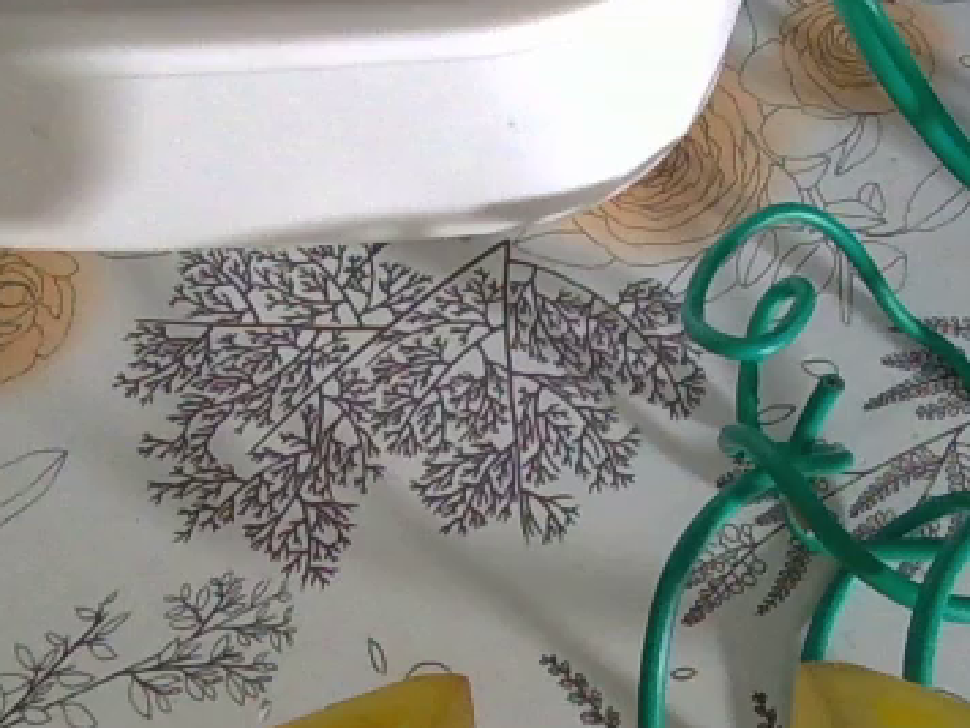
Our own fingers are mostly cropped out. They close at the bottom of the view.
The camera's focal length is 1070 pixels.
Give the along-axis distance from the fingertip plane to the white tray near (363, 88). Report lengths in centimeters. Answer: 4.4 centimeters
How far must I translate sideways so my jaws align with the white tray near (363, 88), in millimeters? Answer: 29 millimeters left
